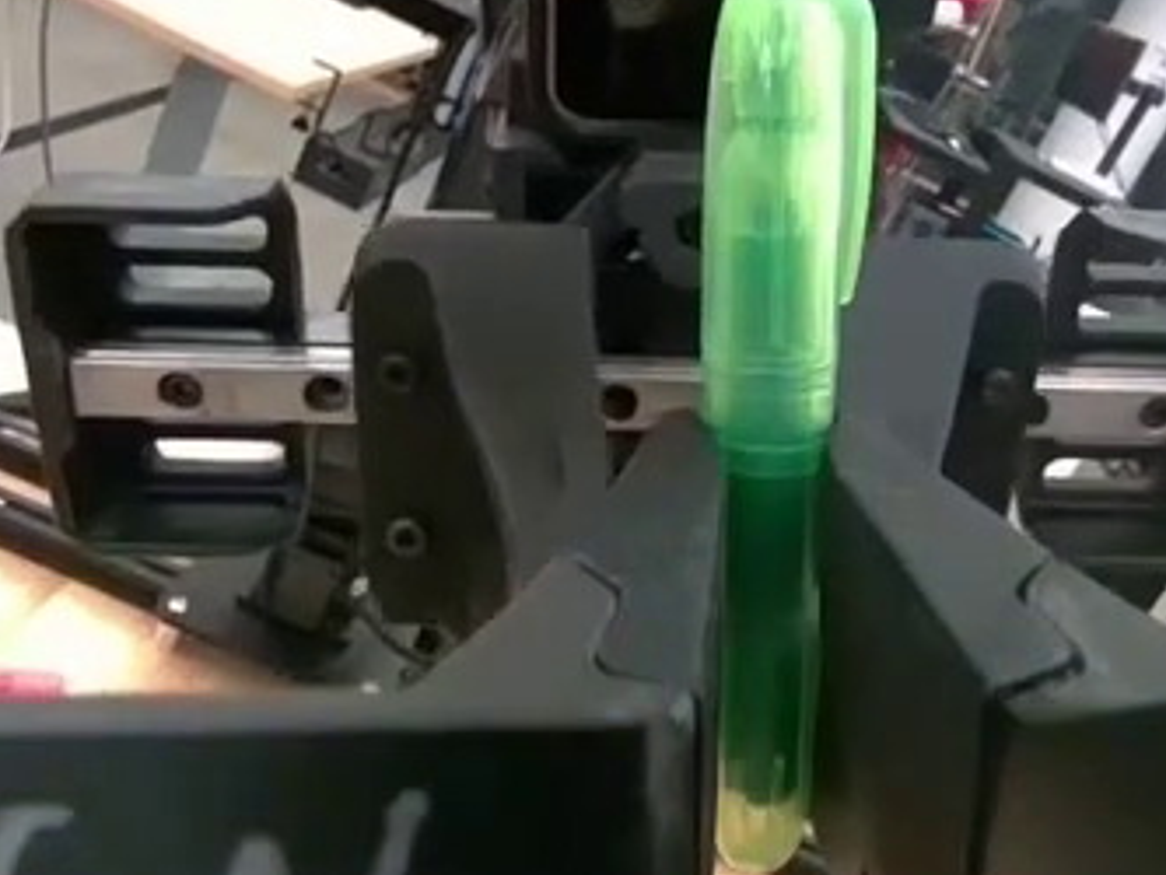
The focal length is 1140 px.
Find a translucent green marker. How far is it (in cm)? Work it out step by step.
Position in the image: (789, 78)
Edge pixels: (703, 390), (836, 401)
Span in the image = sqrt((836 - 703)^2 + (401 - 390)^2) = 133 px
Actual span: about 1.1 cm
Depth = focal length * actual span / span in the image = 1140 * 1.1 / 133 = 9.4 cm
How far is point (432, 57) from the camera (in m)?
2.307
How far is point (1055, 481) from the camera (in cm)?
18.3
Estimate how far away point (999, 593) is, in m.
0.070
